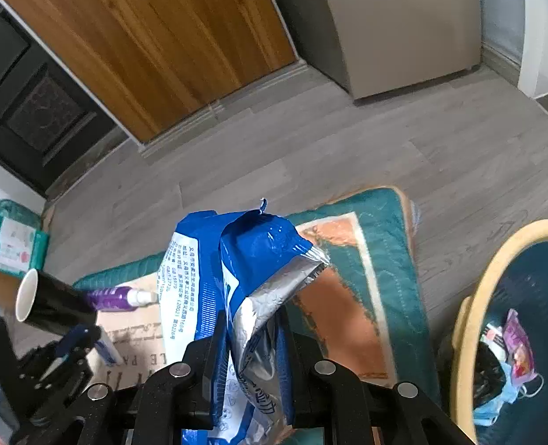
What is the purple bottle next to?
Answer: The purple bottle is next to the dark cup.
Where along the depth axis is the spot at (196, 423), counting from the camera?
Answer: 2.4 in
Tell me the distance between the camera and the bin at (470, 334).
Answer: 5.9 in
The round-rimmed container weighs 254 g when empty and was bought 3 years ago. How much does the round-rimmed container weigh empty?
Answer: 254 g
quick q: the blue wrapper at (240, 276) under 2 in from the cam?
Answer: no
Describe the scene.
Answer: A gripper with black fingers holds a crumpled packet above a rug on a grey plank floor. A round-rimmed container with some rubbish in it is on the right, and a few items, including a dark cup, lie on the left. Cabinets or appliances stand along the far side.
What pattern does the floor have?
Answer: Wood-look planks
